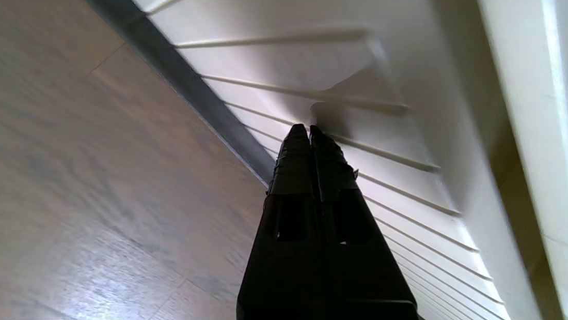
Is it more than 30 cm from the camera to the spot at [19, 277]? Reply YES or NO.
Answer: YES
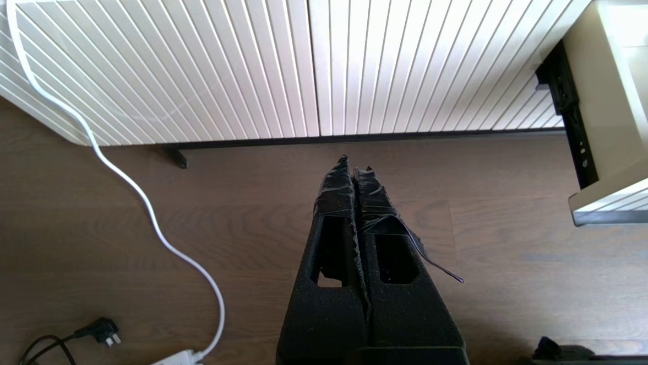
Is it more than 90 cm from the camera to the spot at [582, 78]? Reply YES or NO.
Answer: NO
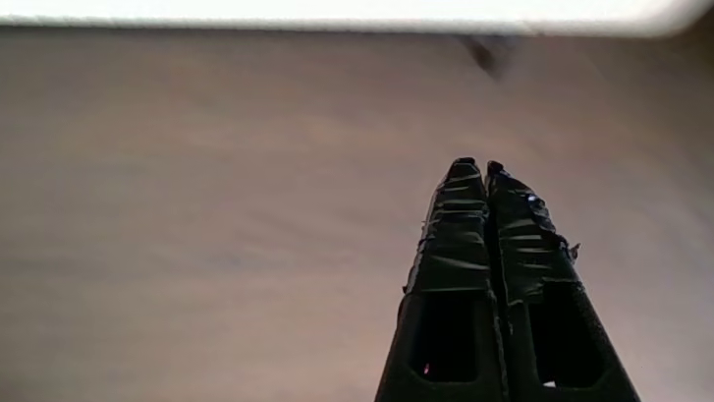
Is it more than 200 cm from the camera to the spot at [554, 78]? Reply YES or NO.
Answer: NO
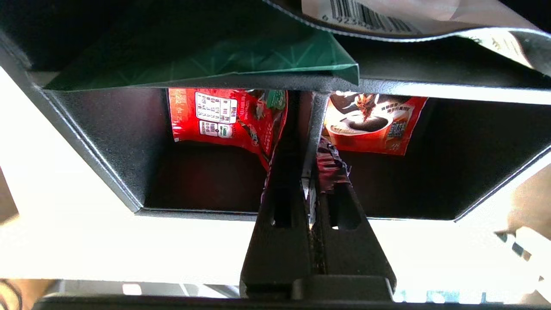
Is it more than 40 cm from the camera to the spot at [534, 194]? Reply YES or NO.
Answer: YES
